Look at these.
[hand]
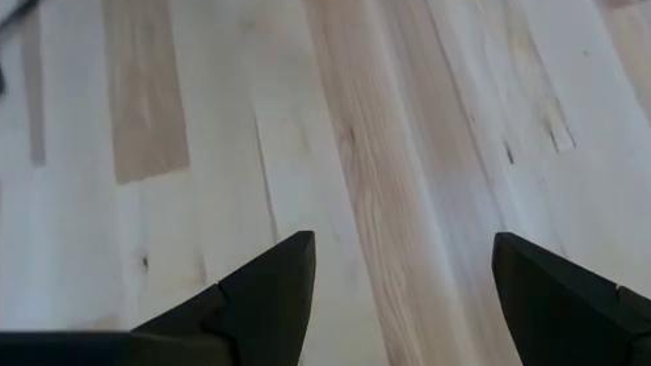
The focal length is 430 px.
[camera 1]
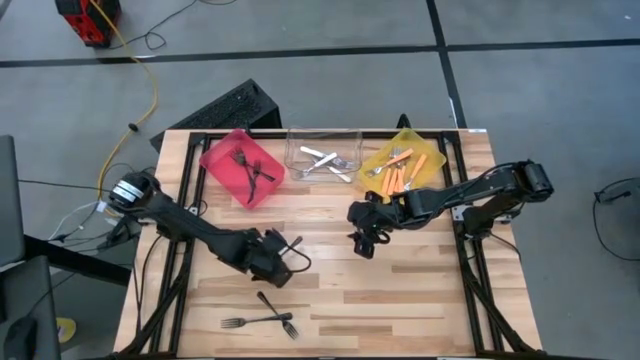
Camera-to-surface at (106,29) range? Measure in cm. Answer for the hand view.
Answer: Around 29.7 centimetres.
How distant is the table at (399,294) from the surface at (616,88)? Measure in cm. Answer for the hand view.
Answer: Around 17.2 centimetres.
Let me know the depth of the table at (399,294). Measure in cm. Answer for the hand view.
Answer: Around 22.4 centimetres.
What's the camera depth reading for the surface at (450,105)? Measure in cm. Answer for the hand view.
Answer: Around 24.5 centimetres.
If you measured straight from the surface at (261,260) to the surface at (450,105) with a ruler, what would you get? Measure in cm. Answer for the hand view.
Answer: Around 19.0 centimetres.
